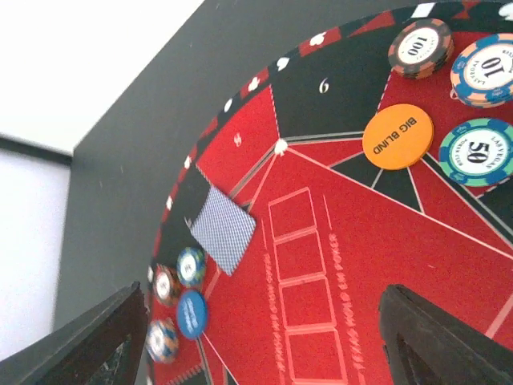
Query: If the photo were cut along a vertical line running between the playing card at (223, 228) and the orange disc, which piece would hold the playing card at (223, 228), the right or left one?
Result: left
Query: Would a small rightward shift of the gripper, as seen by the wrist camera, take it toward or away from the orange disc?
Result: toward
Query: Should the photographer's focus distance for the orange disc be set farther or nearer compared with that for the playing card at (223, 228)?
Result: nearer
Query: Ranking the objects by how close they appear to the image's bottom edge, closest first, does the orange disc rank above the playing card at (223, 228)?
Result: no
